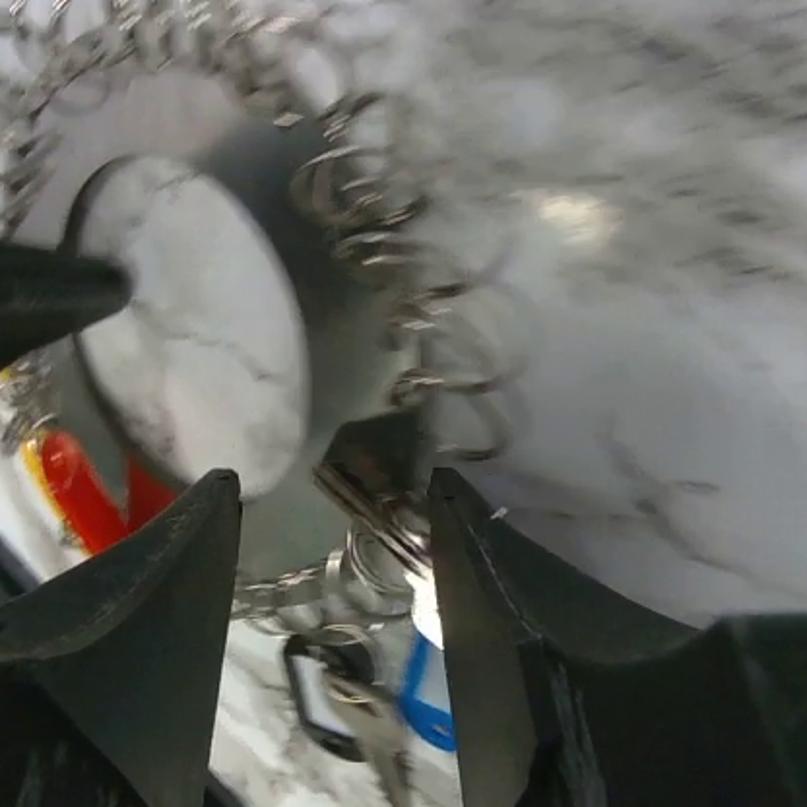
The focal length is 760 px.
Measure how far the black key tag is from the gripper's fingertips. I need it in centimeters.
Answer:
Around 6.9cm
